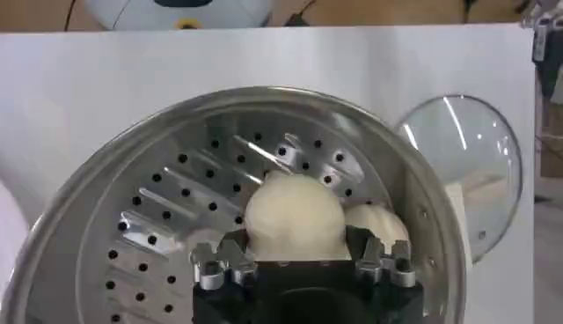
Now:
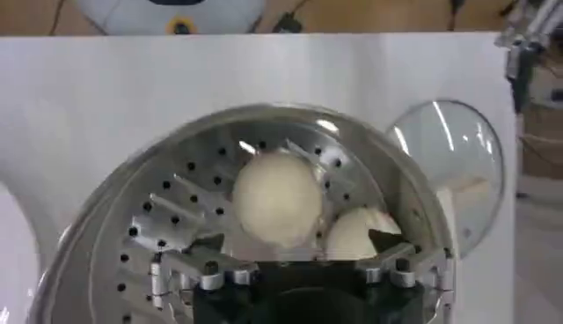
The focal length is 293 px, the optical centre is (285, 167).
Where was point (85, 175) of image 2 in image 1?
hidden
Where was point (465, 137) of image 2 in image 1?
[479, 135]
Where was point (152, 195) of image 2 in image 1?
[141, 189]
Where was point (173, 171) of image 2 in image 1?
[164, 163]
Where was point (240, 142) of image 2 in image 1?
[234, 134]
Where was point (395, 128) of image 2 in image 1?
[404, 124]
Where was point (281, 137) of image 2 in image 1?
[279, 130]
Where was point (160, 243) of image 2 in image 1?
[150, 239]
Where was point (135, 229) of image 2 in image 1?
[124, 224]
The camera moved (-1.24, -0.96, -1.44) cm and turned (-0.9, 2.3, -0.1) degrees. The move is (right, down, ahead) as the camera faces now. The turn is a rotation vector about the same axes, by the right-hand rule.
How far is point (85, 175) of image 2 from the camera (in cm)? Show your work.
Match in image 1: hidden, so can't triangulate
Depth ≈ 35.1 cm
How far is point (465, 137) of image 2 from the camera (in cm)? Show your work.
Match in image 1: (479, 135)
Lens distortion: small
Corrected for the turn = (479, 135) rotated by (0.9, -2.3, 0.1) degrees = (463, 132)
Shift in y = 132 - 137 = -5 px, too small to triangulate
Depth ≈ 51.8 cm
